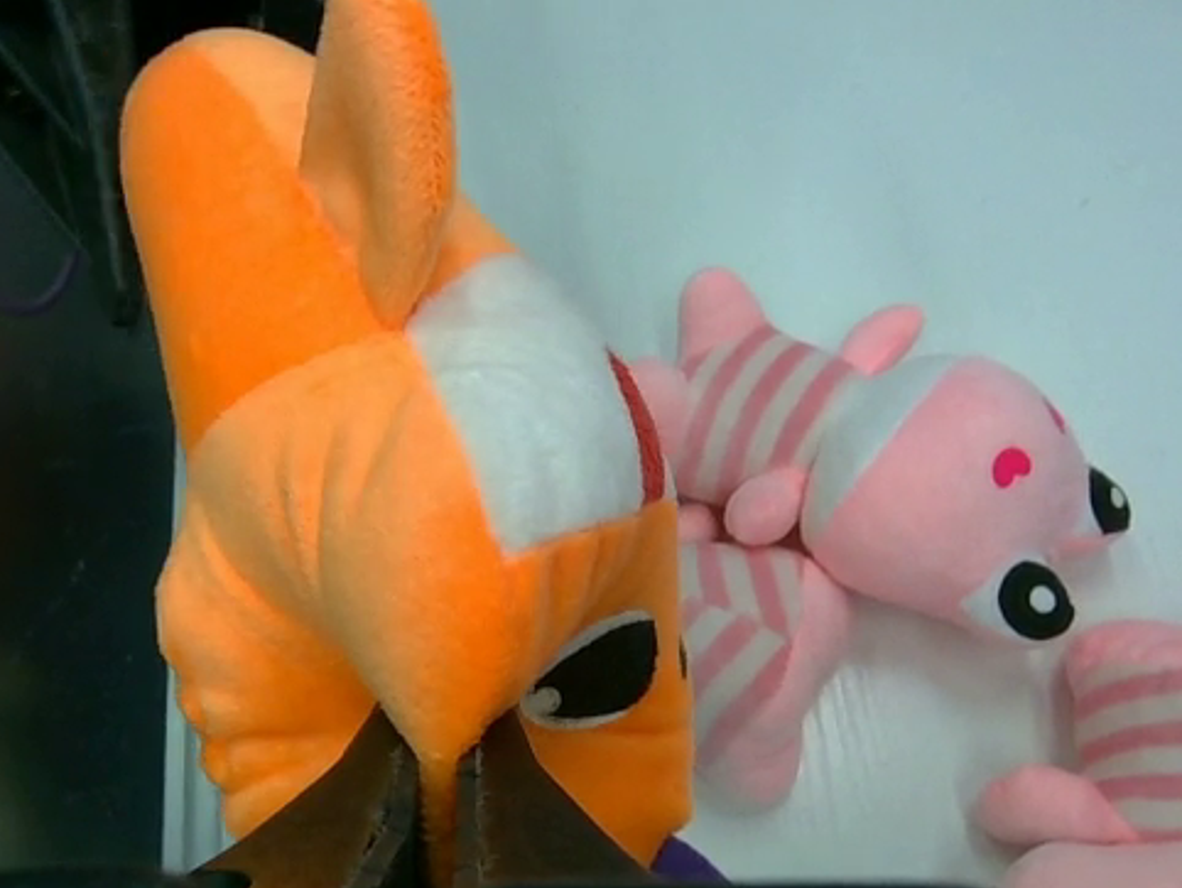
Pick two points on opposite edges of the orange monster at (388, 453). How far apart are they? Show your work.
Real span ≈ 7.6 cm
Edges: (181, 521), (626, 377)
Span in the image = √((626 - 181)² + (521 - 377)²) = 468 px
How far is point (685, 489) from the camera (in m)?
0.408
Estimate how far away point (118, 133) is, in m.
0.195
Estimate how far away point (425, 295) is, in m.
0.140
